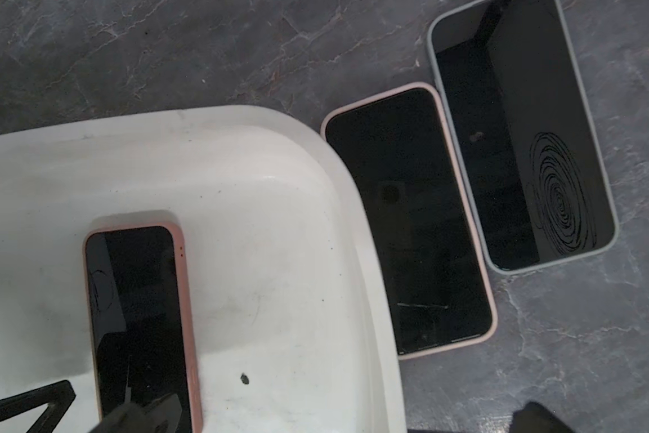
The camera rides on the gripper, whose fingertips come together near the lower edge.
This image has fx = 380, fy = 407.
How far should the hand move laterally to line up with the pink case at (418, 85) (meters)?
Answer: right 0.051 m
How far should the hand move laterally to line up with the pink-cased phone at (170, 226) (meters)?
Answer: left 0.113 m
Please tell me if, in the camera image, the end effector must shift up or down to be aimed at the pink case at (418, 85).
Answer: up
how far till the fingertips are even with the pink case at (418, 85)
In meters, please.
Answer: 0.174 m
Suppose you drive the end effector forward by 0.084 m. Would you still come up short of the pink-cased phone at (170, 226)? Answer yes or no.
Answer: yes
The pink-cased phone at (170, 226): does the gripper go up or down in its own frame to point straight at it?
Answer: down
